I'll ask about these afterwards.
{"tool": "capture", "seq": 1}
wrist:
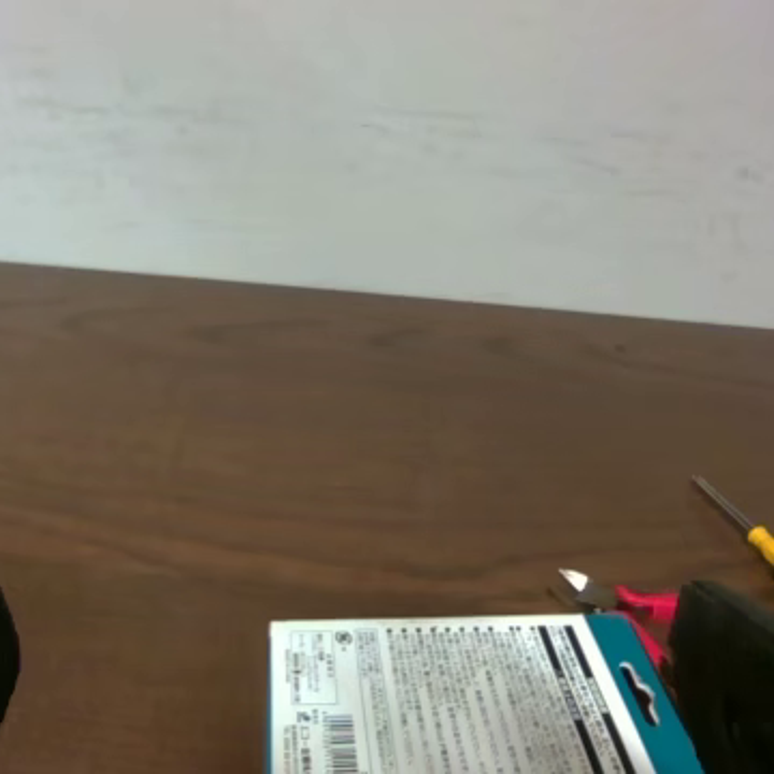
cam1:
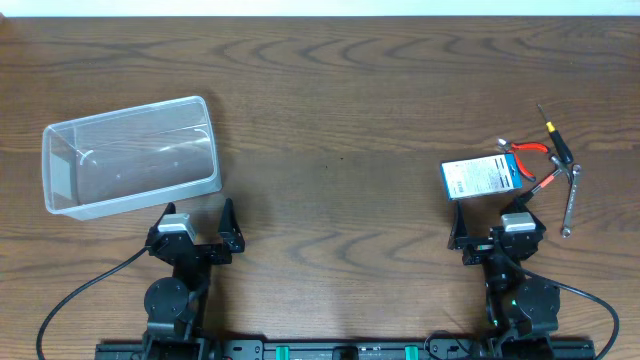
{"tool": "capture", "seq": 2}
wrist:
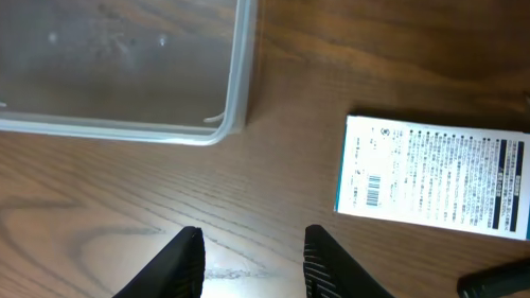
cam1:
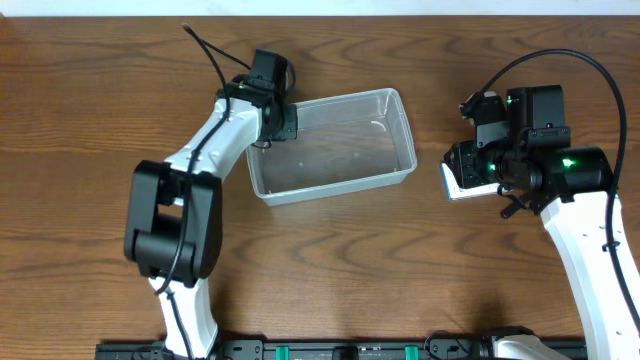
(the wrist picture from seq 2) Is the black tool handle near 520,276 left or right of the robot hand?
right
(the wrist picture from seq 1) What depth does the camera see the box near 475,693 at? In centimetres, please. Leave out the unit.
25.6
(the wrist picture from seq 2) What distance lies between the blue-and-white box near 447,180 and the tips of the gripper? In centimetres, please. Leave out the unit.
21.4
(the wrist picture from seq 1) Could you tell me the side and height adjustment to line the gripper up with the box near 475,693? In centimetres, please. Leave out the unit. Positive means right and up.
(5.3, -13.9)
